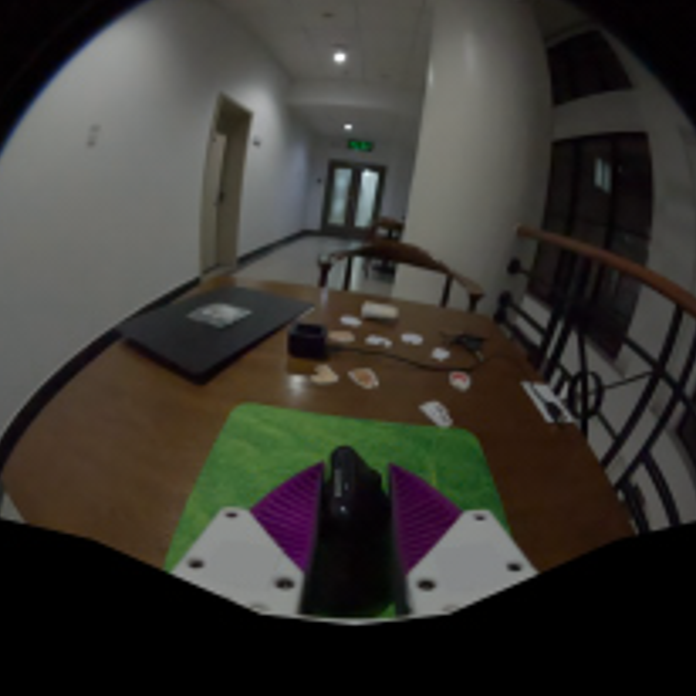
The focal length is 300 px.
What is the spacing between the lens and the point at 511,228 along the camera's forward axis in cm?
124.4

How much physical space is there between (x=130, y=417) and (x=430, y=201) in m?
1.663

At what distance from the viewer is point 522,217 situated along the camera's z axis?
1.215 metres

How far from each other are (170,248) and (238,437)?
2.567 m

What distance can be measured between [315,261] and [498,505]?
430.7 cm

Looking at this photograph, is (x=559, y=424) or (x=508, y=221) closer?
(x=559, y=424)

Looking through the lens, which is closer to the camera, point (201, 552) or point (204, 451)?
point (201, 552)

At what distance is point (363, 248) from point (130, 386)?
1.131 m

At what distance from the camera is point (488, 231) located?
1.288 m

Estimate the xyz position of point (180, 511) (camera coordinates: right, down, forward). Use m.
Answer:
(-0.128, 0.123, 0.171)

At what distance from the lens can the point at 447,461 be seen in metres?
0.257

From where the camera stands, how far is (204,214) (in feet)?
9.069

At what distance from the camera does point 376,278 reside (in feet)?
12.646

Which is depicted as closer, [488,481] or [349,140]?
[488,481]

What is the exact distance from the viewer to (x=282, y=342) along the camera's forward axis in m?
0.429

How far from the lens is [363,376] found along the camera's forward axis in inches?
14.86

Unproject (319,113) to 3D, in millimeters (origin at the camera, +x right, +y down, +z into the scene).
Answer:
(-515, -3993, 3788)

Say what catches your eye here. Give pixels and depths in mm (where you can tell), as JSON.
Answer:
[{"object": "round wooden table", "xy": [113, 407], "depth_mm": 245}, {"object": "closed dark laptop", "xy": [194, 326], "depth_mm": 415}, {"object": "small black box", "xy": [309, 339], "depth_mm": 391}, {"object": "railing", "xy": [640, 319]}, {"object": "green mat", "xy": [261, 467], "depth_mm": 227}, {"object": "white cable", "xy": [559, 400]}]
